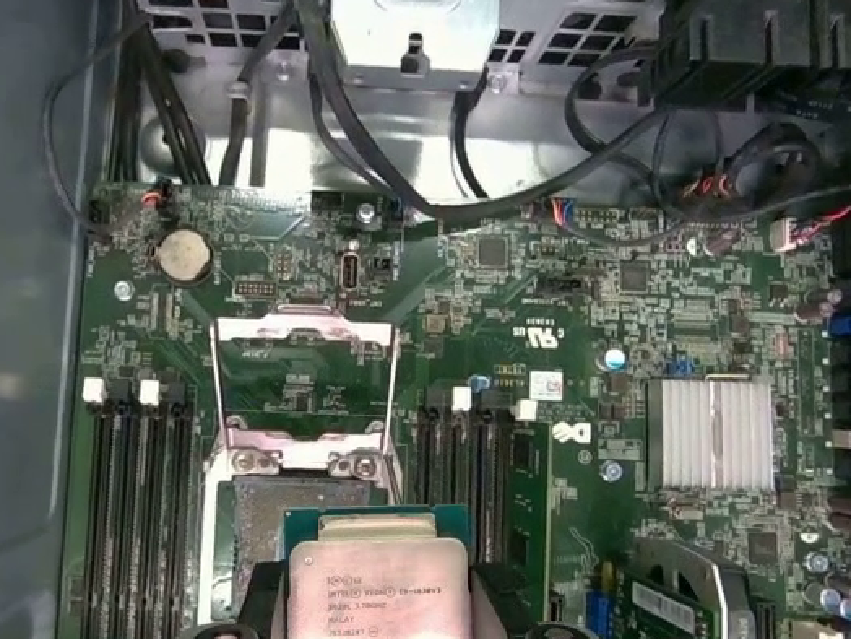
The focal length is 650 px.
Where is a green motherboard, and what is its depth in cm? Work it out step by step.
Position in the image: (536, 334)
Edges: (74, 417), (827, 431)
Apparent span = √((827 − 74)² + (431 − 417)²) = 753 px
Physical span ≈ 29.9 cm
Depth = focal length × physical span / apparent span = 650 × 29.9 / 753 = 25.8 cm
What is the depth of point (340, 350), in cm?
25.5
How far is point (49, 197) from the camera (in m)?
0.227
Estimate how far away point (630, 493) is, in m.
0.252
